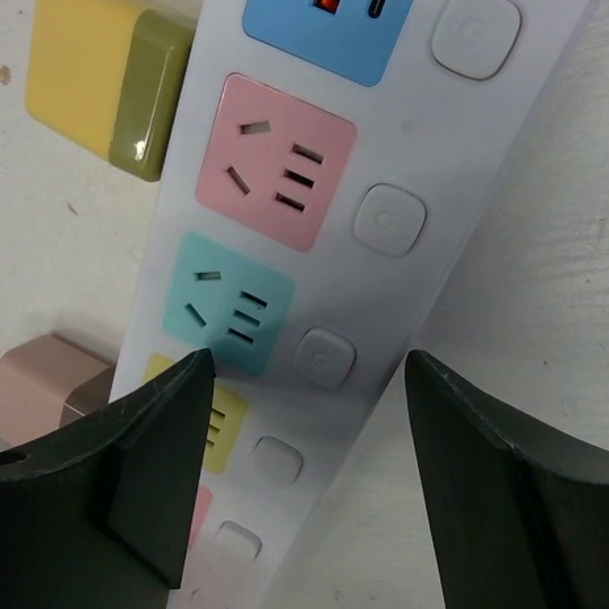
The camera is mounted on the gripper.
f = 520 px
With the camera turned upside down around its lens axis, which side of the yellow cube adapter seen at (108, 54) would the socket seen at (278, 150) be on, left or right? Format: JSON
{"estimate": "left"}
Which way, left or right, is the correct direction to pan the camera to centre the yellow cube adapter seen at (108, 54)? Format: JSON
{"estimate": "left"}
